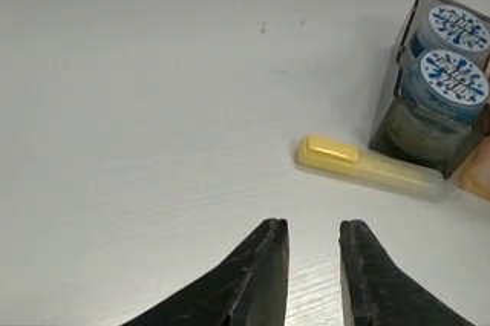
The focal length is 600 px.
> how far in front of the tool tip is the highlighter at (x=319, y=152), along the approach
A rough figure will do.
Still 21 centimeters.
